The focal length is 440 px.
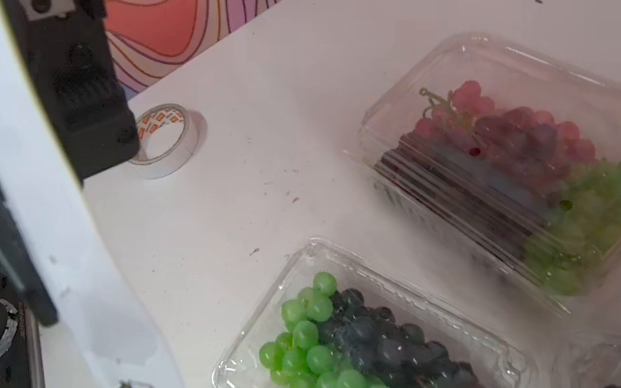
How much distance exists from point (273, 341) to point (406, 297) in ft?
0.36

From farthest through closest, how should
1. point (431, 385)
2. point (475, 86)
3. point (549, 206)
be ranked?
point (475, 86), point (549, 206), point (431, 385)

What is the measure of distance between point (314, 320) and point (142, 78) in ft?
1.71

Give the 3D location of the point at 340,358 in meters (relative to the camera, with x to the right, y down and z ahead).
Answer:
(0.019, 0.106, 0.304)

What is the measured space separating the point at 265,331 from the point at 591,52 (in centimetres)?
40.0

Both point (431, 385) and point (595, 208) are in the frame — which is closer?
point (431, 385)

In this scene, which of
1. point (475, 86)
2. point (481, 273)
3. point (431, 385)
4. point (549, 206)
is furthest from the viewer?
point (475, 86)

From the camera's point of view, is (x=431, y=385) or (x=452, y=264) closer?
(x=431, y=385)

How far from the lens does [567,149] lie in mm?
359

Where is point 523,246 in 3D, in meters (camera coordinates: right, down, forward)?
(0.144, 0.035, 0.319)

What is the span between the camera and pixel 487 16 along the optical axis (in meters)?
0.52

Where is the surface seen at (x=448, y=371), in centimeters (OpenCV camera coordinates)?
(8.8, 10.9, 29.6)

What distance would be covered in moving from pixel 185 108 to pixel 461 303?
1.218ft

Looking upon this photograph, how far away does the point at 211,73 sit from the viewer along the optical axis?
1.958ft

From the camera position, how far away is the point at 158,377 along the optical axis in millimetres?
93

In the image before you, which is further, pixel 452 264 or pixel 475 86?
pixel 475 86

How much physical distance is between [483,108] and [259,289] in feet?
0.80

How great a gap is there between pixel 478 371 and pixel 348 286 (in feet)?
0.34

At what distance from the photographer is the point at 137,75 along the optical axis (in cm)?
68.0

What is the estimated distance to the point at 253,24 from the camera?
632mm

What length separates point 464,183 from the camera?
34.1cm

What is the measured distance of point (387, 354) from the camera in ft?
0.96

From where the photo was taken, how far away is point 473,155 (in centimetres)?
34.8
